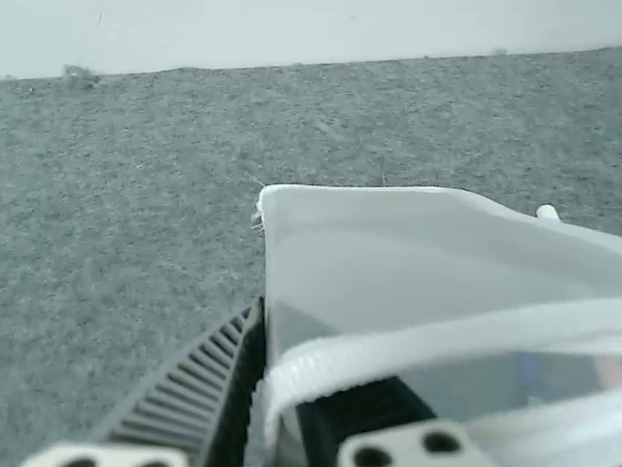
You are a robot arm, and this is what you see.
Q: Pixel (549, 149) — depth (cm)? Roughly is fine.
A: 39
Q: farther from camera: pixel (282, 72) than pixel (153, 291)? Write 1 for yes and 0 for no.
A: 1
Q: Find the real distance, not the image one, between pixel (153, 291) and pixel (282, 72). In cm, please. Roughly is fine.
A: 31
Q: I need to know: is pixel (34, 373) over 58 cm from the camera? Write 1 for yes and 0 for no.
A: 0
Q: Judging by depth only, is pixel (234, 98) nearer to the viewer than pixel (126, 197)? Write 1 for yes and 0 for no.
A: 0
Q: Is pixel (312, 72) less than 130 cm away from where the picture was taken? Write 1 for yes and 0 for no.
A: 1
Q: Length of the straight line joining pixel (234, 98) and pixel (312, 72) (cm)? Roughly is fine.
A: 10
